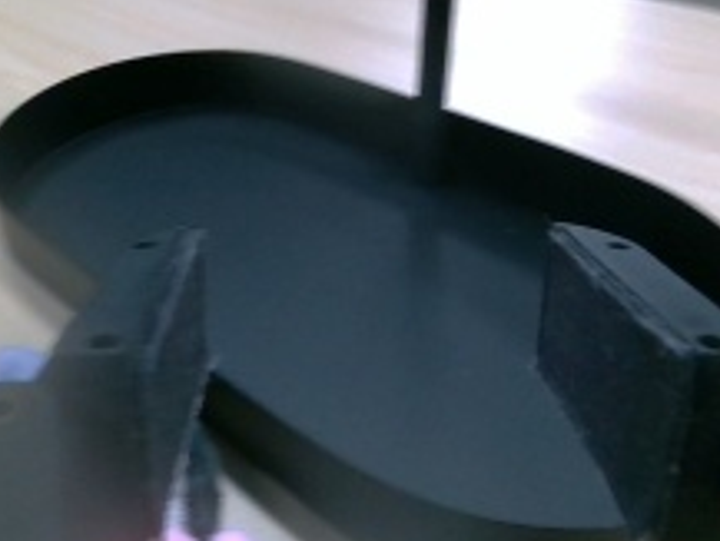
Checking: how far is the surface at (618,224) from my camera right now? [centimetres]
It's about 25.9 cm away.
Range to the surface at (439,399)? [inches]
Roughly 8.3 in from the viewpoint.
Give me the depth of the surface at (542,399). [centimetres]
Its depth is about 21.2 cm.
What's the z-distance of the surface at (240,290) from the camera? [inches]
It's about 9.7 in away.
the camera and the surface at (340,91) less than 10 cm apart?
No.
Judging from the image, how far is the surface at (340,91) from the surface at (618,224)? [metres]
Straight line: 0.129 m.
